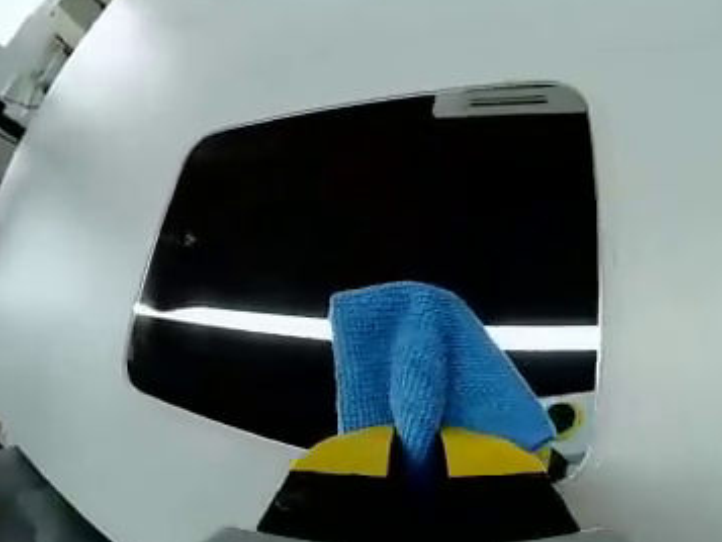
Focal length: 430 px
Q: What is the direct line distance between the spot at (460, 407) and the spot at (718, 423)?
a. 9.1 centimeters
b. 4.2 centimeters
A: a.
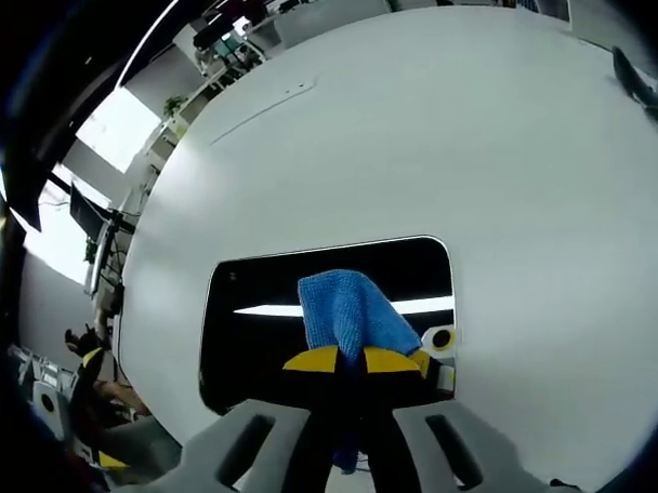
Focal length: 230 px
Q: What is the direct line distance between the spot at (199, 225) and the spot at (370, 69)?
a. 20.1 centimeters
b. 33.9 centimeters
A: b.
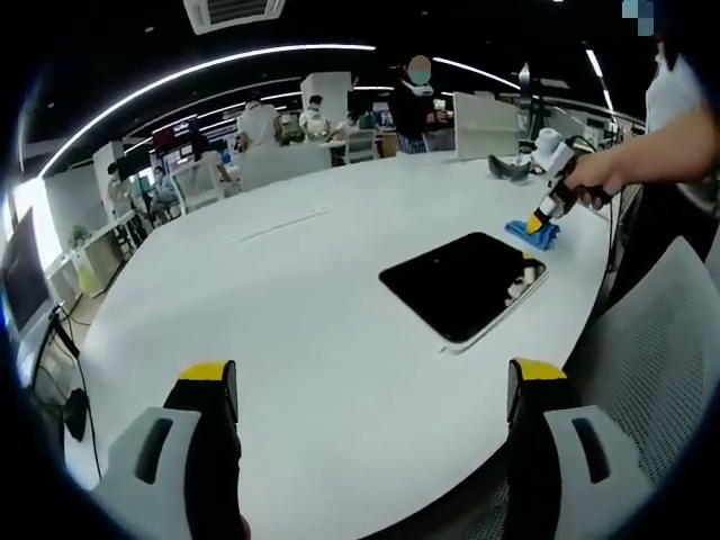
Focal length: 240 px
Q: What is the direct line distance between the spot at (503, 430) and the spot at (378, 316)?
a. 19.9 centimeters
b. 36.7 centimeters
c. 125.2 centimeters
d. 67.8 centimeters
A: a.
